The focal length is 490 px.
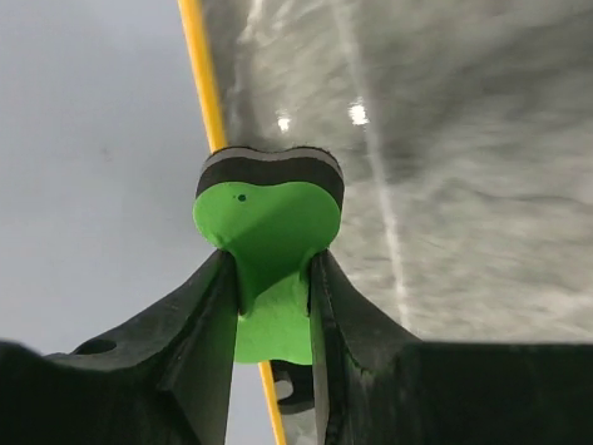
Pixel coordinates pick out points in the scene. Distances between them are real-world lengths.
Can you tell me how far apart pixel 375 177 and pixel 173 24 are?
88mm

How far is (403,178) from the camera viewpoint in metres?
0.17

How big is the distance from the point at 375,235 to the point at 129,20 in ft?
0.40

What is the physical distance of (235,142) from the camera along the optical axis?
0.674 feet

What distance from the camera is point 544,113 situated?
13.4 cm

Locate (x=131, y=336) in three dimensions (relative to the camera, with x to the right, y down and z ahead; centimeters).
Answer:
(-2.7, 1.8, 8.0)

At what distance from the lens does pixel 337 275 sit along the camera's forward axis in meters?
0.12

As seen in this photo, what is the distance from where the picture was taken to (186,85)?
0.17 meters

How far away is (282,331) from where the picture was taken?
14.9 cm

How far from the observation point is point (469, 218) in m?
0.17

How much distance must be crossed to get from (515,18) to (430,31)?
0.87 inches

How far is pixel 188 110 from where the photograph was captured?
0.18 m

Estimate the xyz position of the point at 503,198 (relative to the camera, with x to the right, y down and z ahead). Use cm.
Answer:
(6.7, -0.8, 16.0)

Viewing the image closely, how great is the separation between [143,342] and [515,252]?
139mm

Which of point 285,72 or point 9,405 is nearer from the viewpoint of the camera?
point 9,405

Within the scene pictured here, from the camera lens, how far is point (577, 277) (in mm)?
168

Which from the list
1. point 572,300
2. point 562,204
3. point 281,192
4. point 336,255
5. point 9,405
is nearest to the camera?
point 9,405

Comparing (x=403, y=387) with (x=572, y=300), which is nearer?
(x=403, y=387)

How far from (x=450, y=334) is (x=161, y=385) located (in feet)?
0.61

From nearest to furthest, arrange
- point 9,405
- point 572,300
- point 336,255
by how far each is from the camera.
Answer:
point 9,405
point 572,300
point 336,255

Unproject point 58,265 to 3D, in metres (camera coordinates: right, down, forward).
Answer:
(-0.092, 0.016, 0.190)

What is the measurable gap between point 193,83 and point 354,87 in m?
0.06

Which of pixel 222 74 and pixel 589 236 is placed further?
pixel 222 74
